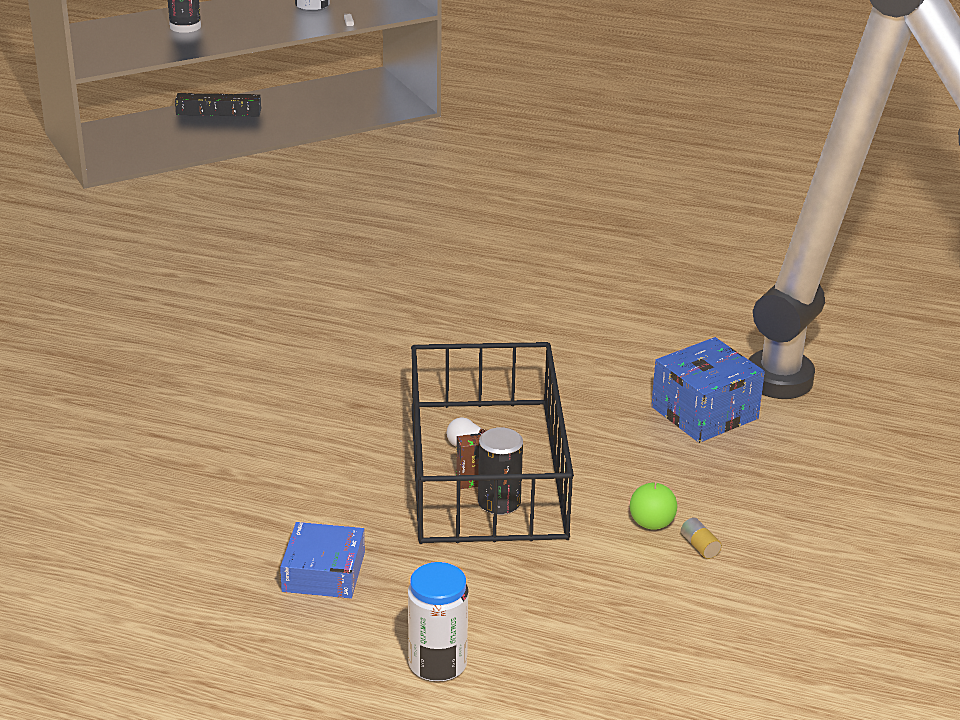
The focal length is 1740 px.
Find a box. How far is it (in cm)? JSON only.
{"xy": [323, 560], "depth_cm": 248.2}
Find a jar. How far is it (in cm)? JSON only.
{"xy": [437, 621], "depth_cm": 228.1}
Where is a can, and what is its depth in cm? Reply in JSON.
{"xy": [500, 460], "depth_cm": 259.3}
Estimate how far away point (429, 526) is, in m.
2.627
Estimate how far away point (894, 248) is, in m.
3.374
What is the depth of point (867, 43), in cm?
256.6
